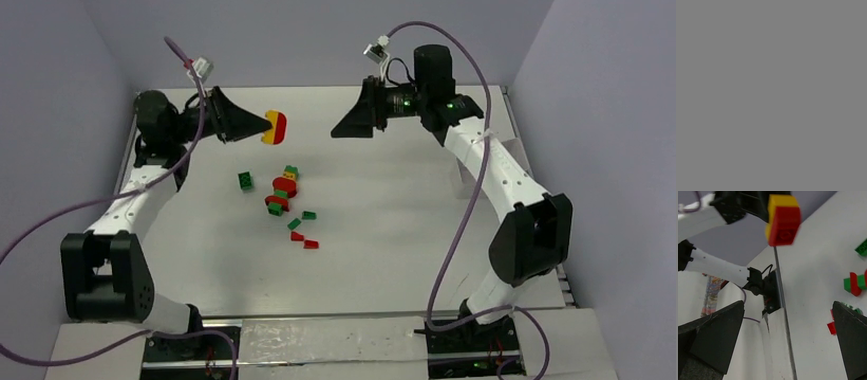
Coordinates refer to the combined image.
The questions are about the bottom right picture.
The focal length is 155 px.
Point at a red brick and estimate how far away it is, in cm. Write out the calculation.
Position in the image: (784, 228)
Edge pixels: (782, 245), (790, 206)
Size in the image = √((790 - 782)² + (245 - 206)²) = 40 px
Physical size ≈ 5.4 cm
Depth = focal length × physical size / size in the image = 155 × 5.4 / 40 = 20.9 cm
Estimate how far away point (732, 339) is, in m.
0.12
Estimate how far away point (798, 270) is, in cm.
62.6
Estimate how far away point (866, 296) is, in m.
0.41
